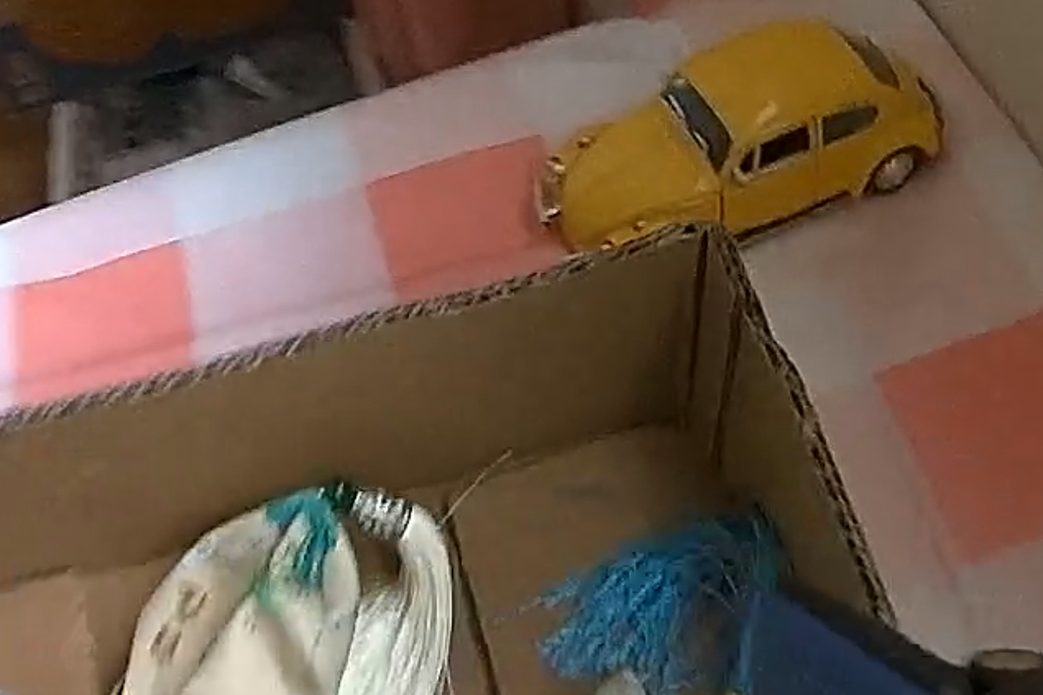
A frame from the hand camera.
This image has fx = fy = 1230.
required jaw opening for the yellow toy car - 49 millimetres
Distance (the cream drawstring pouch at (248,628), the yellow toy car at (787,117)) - 183 millimetres
